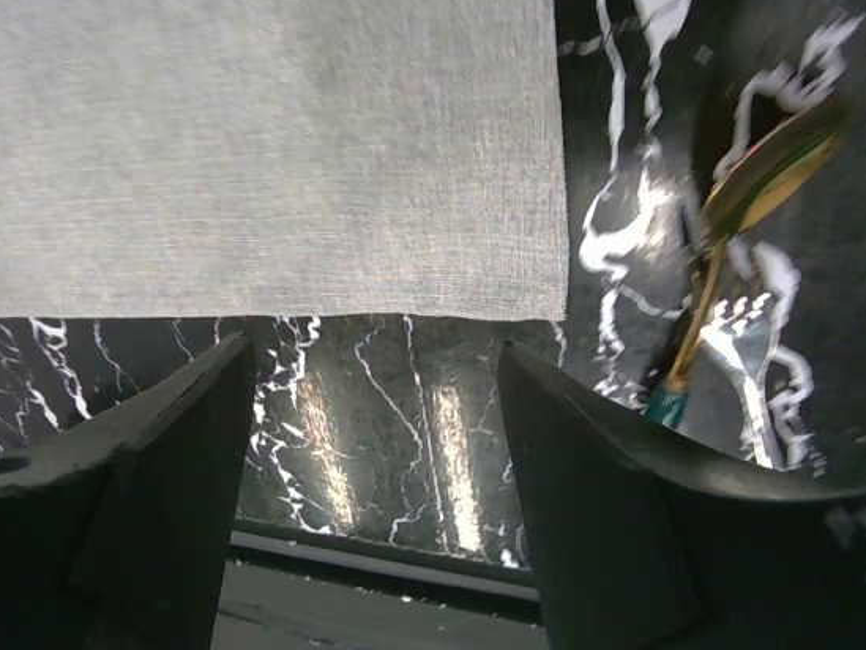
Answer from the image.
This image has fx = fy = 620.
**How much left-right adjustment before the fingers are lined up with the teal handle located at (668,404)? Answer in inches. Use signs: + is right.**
4

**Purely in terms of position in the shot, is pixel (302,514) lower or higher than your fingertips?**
lower

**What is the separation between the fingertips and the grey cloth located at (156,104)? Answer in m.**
0.15

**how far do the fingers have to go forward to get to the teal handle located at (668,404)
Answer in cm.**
2

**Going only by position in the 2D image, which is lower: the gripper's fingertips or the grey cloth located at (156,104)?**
the gripper's fingertips

